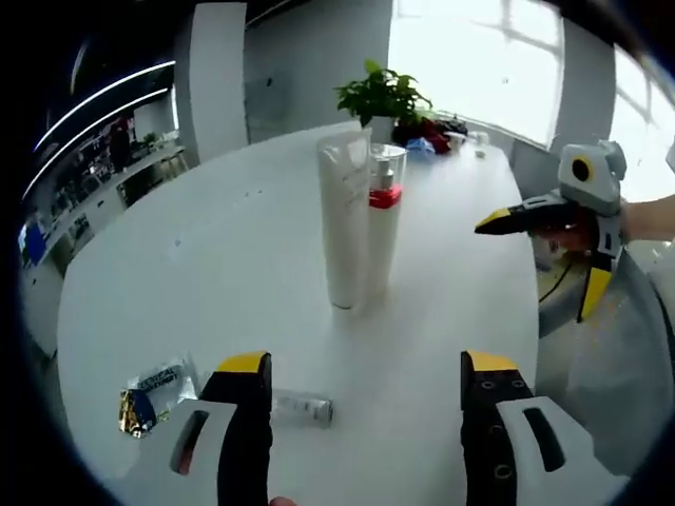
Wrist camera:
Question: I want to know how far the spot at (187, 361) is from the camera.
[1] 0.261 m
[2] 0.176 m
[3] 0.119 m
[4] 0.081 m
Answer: [2] 0.176 m

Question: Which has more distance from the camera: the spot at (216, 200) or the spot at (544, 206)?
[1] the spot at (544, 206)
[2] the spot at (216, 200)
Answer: [2] the spot at (216, 200)

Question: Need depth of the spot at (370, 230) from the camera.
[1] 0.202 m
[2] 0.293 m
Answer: [1] 0.202 m

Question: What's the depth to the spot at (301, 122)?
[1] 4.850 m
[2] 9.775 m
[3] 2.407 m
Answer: [3] 2.407 m

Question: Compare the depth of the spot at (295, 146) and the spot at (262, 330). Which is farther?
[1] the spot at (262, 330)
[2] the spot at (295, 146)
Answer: [2] the spot at (295, 146)

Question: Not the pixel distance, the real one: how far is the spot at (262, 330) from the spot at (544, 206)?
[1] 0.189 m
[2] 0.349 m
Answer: [2] 0.349 m

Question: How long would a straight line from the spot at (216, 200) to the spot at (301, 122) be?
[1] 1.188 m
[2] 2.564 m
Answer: [2] 2.564 m

